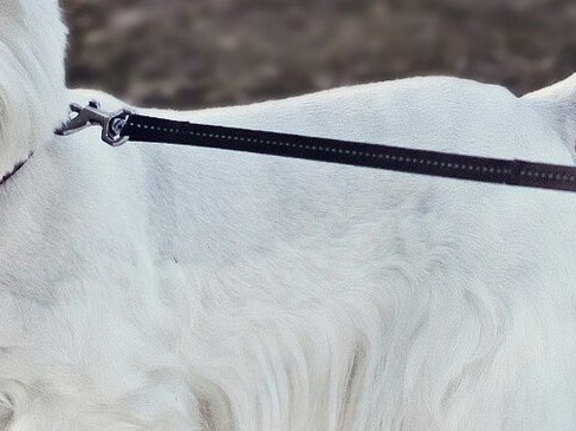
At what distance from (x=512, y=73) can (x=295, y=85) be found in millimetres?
919

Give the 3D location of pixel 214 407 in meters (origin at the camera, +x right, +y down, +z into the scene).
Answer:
(-0.13, 0.35, 3.12)

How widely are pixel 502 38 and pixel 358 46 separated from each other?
65 cm

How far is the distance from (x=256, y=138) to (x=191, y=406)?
522 millimetres

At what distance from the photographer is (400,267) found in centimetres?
313

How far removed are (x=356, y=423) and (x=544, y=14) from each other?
5341 millimetres

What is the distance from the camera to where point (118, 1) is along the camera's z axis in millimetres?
8171

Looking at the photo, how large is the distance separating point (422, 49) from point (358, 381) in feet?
15.3

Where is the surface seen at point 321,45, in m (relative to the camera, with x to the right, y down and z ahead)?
(0.15, -0.77, 7.82)

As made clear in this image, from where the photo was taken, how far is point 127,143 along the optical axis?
121 inches

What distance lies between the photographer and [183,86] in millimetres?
7151

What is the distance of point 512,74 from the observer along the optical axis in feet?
24.1

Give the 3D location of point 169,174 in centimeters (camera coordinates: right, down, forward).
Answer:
(-21, -7, 308)

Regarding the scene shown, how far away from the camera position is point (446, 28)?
8.02 metres

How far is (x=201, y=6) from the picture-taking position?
829cm

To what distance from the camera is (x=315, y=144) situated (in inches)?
112

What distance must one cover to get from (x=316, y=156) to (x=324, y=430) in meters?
0.62

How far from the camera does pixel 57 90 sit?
9.08ft
